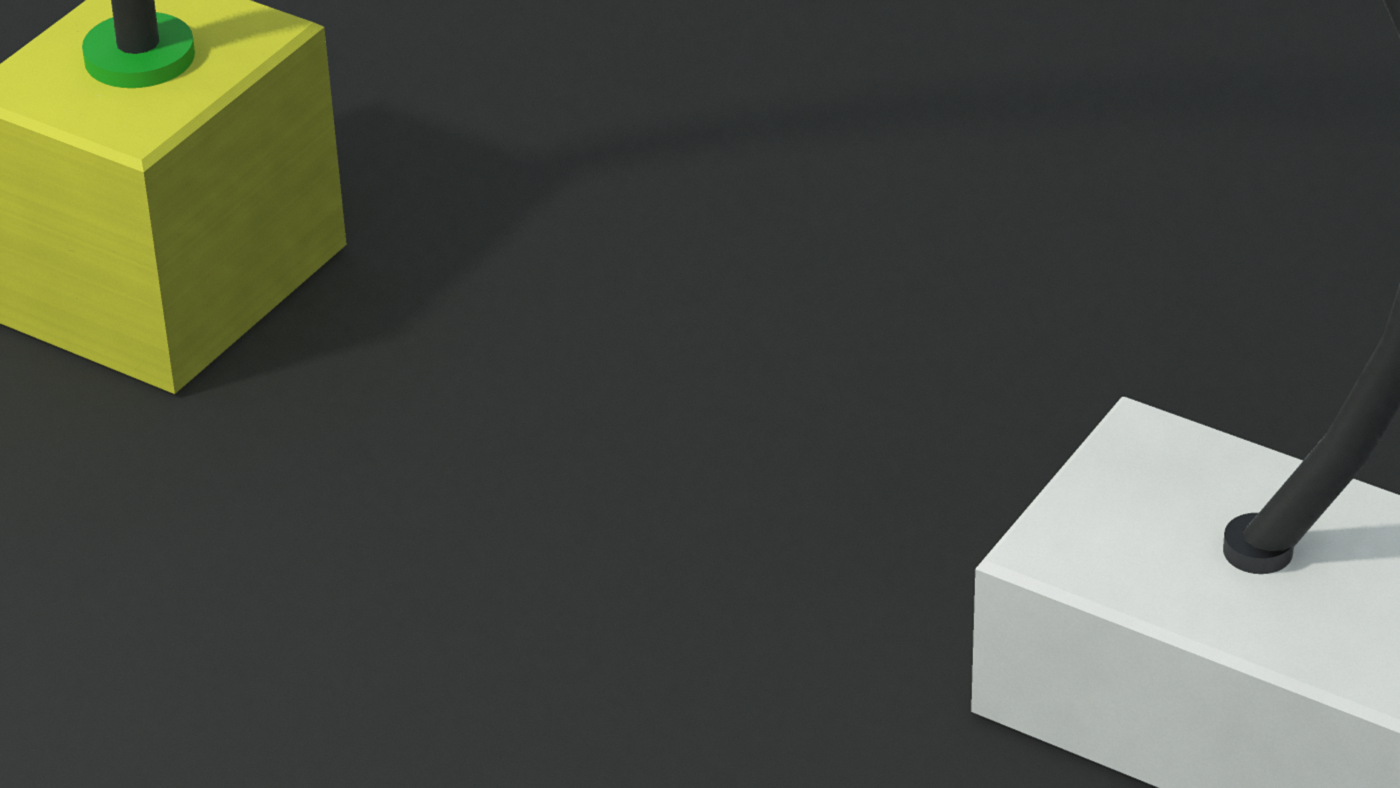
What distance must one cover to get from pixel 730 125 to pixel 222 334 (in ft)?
0.579

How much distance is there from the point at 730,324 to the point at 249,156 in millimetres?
141

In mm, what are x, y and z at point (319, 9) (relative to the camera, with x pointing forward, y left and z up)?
(1196, 119, 120)

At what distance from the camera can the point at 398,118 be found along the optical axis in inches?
45.22

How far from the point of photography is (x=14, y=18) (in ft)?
3.925

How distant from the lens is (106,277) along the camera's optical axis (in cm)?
103.3

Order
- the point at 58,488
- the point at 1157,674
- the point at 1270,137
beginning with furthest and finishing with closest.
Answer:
the point at 1270,137 > the point at 58,488 > the point at 1157,674

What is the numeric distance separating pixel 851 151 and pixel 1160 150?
3.57 inches

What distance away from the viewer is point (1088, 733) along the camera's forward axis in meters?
0.922

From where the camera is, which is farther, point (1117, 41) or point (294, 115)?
point (1117, 41)

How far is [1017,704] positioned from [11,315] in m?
0.317

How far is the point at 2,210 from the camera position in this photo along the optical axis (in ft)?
3.418

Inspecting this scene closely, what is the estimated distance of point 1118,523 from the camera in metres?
0.920

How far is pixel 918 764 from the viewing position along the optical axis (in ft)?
3.051

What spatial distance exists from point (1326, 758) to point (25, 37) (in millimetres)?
506

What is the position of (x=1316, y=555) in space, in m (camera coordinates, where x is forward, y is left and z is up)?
(0.909, -0.146, -0.038)

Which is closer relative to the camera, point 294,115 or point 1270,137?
point 294,115

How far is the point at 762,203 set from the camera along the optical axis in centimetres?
111.1

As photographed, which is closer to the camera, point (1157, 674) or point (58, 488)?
point (1157, 674)

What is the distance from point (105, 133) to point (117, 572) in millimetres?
116

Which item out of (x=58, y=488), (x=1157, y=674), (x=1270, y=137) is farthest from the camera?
(x=1270, y=137)

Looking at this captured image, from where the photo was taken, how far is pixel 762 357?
1.055 metres

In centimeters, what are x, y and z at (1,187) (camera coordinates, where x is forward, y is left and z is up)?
(103.6, 18.9, 5.6)
